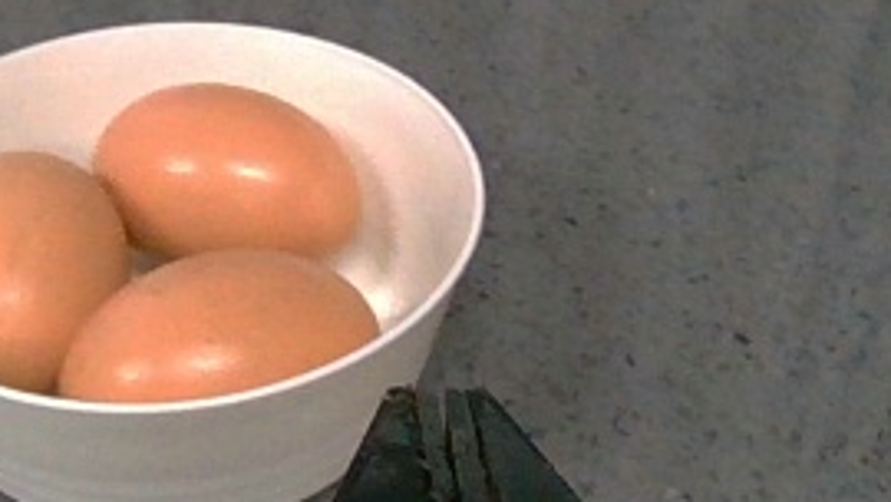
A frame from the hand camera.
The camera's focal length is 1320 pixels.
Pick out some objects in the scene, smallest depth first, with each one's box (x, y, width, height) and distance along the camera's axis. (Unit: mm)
brown egg: [56, 248, 324, 155]; 219 mm
brown egg: [92, 83, 271, 175]; 264 mm

